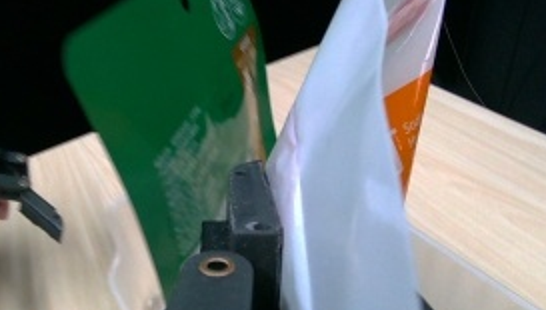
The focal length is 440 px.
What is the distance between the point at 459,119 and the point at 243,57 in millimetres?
313

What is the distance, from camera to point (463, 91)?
1367 mm

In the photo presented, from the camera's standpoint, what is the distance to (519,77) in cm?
123.1

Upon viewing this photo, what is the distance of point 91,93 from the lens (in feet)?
0.391

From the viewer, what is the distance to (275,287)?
0.257 ft

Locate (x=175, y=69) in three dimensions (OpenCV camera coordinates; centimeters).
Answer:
(-3.7, -3.3, 16.2)

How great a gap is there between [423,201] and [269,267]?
328 mm

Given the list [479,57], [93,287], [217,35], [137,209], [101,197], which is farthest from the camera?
[479,57]

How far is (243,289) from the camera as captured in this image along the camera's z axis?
0.065 metres

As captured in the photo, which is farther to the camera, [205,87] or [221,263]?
[205,87]

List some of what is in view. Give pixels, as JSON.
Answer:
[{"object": "pouch", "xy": [359, 205]}]

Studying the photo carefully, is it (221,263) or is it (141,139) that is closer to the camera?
(221,263)

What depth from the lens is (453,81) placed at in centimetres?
137.9

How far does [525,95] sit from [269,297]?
1.353 meters

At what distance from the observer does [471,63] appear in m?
1.311

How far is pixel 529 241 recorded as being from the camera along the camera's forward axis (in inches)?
13.35

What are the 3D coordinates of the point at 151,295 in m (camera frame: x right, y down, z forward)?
(-0.093, 0.107, 0.321)

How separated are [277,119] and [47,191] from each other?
0.263 m
